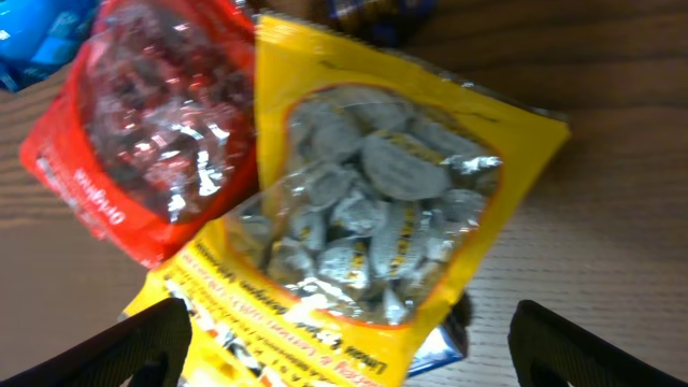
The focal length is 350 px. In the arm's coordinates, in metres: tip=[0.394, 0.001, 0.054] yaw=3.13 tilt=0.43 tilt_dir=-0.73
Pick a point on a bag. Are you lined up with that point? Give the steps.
Bag: pixel (140, 145)
Spot straight below the gripper: (359, 293)
Error right in the picture ≈ -0.097 m
Error up in the picture ≈ 0.044 m
Picture right, in the arm's axes = (cos(yaw), sin(yaw)) = (cos(3.13), sin(3.13)) = (-1.000, 0.012)
Picture up, in the arm's axes = (-sin(yaw), cos(yaw)) = (-0.012, -1.000)
Move = error right · picture right + error up · picture up = -0.097 · (-1.000, 0.012) + 0.044 · (-0.012, -1.000) = (0.096, -0.045) m
Goal = tip + move = (0.394, 0.001) + (0.096, -0.045) = (0.490, -0.044) m
Length of the move = √(0.096² + (-0.045)²) = 0.106 m
Lined up (within 0.02 m)? 0.106 ≥ 0.02, so no
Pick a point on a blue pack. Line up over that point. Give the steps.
Blue pack: pixel (44, 25)
Spot straight below the gripper: (359, 293)
Error right in the picture ≈ -0.158 m
Error up in the picture ≈ 0.096 m
Picture right, in the arm's axes = (cos(yaw), sin(yaw)) = (cos(3.13), sin(3.13)) = (-1.000, 0.012)
Picture up, in the arm's axes = (-sin(yaw), cos(yaw)) = (-0.012, -1.000)
Move = error right · picture right + error up · picture up = -0.158 · (-1.000, 0.012) + 0.096 · (-0.012, -1.000) = (0.157, -0.098) m
Goal = tip + move = (0.394, 0.001) + (0.157, -0.098) = (0.551, -0.097) m
Length of the move = √(0.157² + (-0.098)²) = 0.185 m
Already lined up (within 0.02 m)? 0.185 ≥ 0.02, so no
